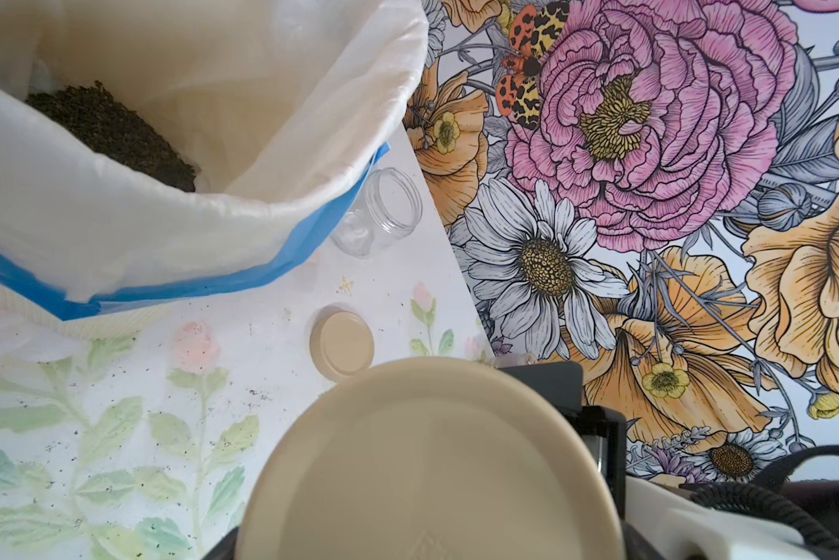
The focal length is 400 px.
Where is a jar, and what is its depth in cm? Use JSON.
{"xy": [386, 211], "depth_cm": 47.4}
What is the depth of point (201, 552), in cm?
35.1
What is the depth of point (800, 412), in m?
0.549
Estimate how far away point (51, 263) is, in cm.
14.3
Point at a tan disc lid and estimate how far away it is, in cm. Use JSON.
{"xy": [339, 337], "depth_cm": 49.2}
